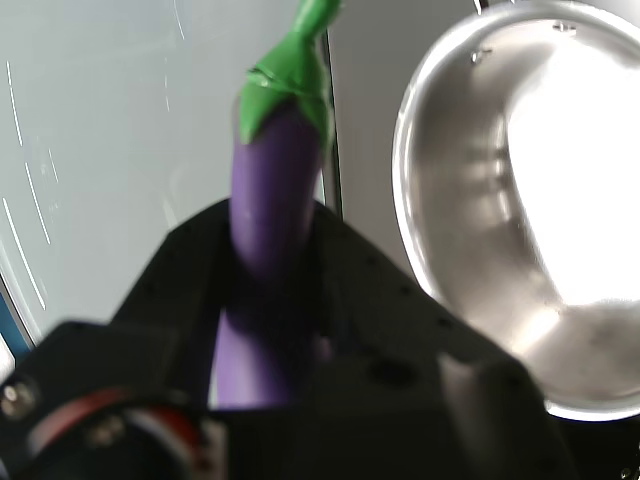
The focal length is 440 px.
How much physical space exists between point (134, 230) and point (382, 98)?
0.28 metres

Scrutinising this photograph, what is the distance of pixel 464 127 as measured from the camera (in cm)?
25.3

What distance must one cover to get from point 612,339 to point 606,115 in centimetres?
14.2

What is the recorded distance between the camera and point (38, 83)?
0.30 metres

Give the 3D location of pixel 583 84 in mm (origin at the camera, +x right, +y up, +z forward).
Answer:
(171, 99, 207)

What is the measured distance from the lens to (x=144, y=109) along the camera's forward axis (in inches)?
14.41

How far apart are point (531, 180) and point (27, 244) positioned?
0.44 meters

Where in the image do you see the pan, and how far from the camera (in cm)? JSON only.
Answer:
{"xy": [519, 199], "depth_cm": 27.9}

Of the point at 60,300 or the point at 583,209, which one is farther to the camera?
the point at 60,300

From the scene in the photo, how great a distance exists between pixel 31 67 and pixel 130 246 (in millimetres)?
210

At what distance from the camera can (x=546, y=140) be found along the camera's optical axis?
248 millimetres

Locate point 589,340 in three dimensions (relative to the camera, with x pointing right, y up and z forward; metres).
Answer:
(0.182, -0.064, 0.224)

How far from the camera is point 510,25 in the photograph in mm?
159

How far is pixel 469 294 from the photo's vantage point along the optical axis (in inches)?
10.56

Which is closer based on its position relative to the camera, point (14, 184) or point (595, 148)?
point (595, 148)

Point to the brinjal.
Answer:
[272,219]

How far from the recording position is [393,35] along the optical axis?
36.1cm

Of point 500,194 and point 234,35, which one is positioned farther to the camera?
point 234,35

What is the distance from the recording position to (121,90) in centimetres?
34.7
